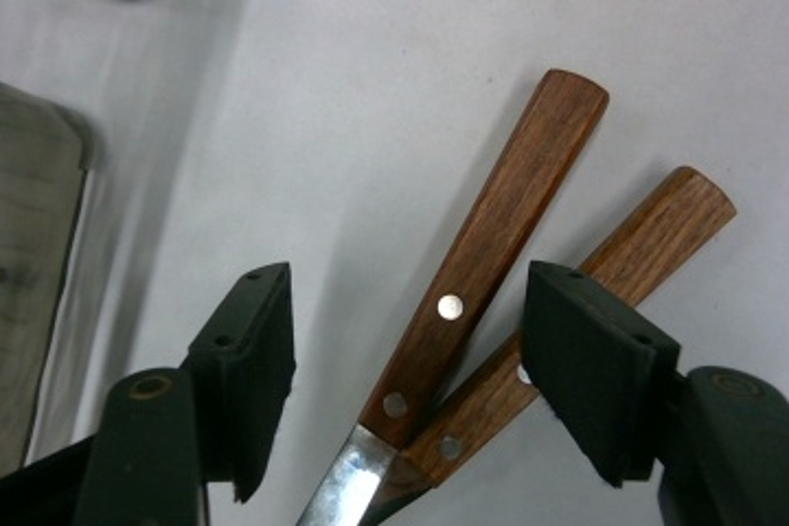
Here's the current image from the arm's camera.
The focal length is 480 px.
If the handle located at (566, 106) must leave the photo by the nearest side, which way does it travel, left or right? right
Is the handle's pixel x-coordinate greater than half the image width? yes
